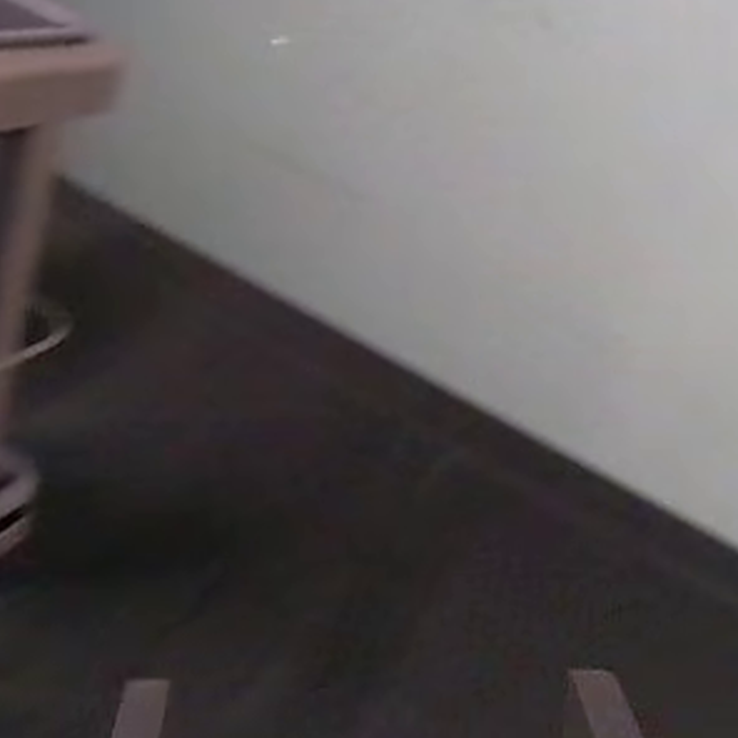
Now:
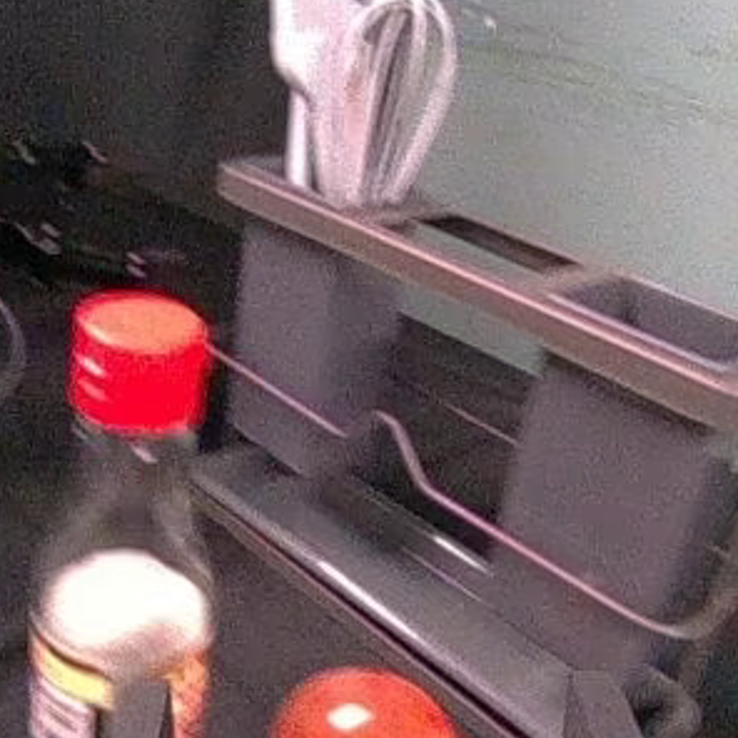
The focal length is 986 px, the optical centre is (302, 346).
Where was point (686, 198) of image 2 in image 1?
out of view
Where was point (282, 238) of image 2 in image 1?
out of view
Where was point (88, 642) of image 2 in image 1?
out of view
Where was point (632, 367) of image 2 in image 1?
out of view
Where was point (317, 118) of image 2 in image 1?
out of view
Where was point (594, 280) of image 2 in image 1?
out of view
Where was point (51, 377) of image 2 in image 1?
out of view
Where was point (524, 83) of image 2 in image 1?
out of view
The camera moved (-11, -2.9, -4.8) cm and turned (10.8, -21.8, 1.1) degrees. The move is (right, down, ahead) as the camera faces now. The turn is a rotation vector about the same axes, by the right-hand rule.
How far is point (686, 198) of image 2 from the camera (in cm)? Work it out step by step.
In image 1: out of view, so can't triangulate
Estimated depth ≈ 85.3 cm
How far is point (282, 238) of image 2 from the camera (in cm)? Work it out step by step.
In image 1: out of view, so can't triangulate
Estimated depth ≈ 40.0 cm
